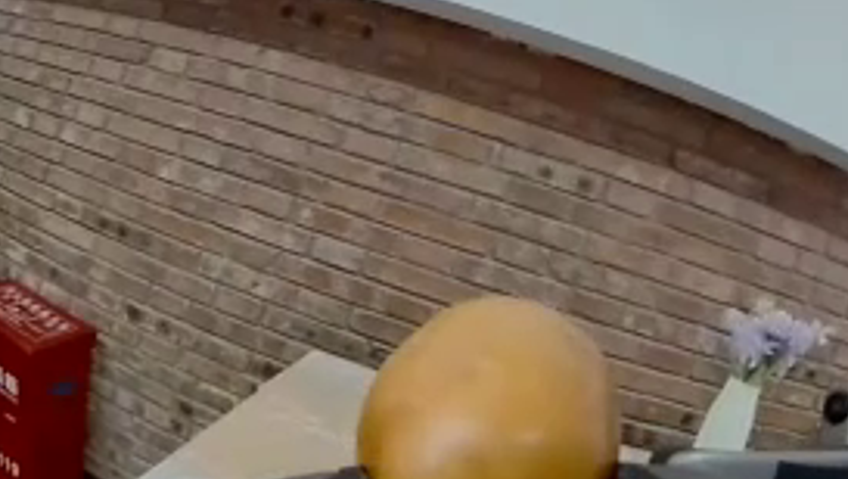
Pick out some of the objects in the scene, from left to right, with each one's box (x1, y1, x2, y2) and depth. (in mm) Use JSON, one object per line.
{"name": "white vase", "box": [693, 376, 761, 451], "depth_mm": 646}
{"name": "purple flower", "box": [724, 302, 829, 383], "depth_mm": 625}

